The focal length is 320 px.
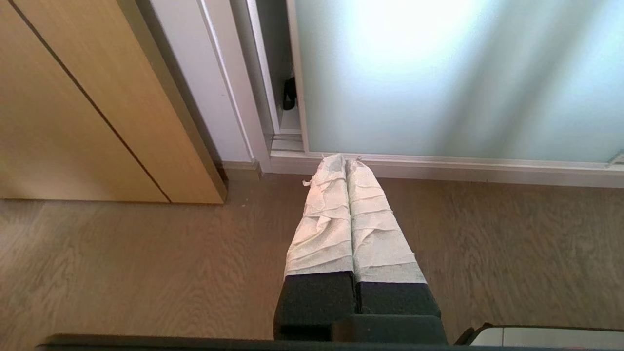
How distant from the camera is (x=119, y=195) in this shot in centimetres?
87.8

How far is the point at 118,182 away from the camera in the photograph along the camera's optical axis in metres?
0.821

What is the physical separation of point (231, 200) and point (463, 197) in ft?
2.169

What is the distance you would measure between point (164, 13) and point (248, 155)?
407mm

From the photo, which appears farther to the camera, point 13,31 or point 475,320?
point 475,320

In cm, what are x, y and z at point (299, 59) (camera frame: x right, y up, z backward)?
(-2.9, 25.2, -65.4)

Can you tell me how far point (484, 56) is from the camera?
0.618 metres

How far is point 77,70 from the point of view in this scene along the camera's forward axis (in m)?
0.532

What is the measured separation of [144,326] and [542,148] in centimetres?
110.3

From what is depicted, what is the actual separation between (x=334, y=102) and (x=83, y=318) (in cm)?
79.7

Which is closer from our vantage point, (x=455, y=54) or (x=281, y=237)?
(x=455, y=54)

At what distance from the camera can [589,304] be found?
0.716 meters

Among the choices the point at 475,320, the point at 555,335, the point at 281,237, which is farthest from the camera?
the point at 281,237

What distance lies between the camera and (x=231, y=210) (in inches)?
35.15

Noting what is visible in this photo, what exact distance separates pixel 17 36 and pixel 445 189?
0.971m

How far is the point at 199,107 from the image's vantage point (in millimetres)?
740

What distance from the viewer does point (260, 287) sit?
768mm

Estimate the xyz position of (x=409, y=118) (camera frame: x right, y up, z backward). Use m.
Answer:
(0.234, 0.151, -0.771)

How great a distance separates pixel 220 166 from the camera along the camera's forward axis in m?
0.918

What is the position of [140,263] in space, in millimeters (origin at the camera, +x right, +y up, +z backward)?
(-452, -217, -819)

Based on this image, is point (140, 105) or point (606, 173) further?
point (606, 173)

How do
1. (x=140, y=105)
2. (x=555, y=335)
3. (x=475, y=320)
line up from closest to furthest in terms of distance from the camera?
(x=555, y=335) → (x=140, y=105) → (x=475, y=320)
